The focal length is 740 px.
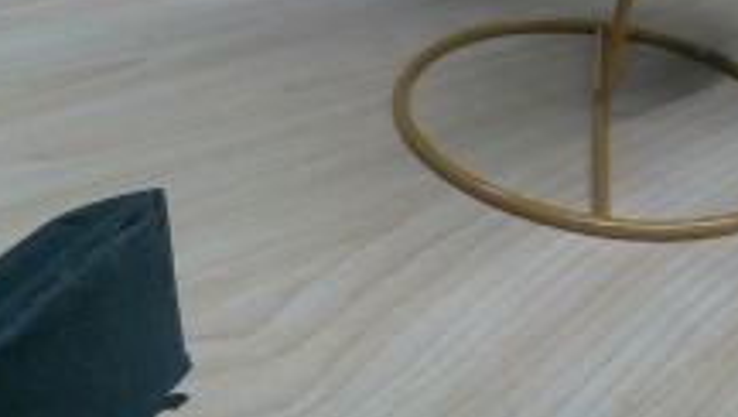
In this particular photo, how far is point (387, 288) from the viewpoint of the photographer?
20.2 centimetres

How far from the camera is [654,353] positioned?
18.1 centimetres

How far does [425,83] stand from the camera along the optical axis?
298 millimetres

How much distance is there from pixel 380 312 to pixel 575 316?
0.05 meters

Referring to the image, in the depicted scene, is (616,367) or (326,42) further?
(326,42)

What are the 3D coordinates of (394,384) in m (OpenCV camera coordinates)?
(0.007, 0.041, 0.176)

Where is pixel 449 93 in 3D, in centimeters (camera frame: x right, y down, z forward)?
(3.2, -4.5, 29.1)

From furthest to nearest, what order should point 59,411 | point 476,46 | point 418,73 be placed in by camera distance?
point 476,46, point 418,73, point 59,411

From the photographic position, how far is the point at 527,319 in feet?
0.63

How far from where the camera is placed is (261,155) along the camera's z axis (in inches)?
10.06

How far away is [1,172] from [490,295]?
16.0cm

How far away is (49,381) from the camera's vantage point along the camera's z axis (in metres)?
0.07

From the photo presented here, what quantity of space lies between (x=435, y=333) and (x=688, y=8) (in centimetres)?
27.2

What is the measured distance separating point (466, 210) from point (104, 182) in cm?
11.4

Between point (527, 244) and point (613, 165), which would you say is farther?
point (613, 165)

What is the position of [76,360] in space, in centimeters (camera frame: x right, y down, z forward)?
(-2.7, 1.4, 7.4)

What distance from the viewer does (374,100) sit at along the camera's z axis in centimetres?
28.6

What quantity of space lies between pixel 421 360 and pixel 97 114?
0.16m

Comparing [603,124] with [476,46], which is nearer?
[603,124]

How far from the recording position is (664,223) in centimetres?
21.7

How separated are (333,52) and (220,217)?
11.9 cm

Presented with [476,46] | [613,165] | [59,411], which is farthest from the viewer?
[476,46]

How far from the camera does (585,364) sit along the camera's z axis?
0.587 feet
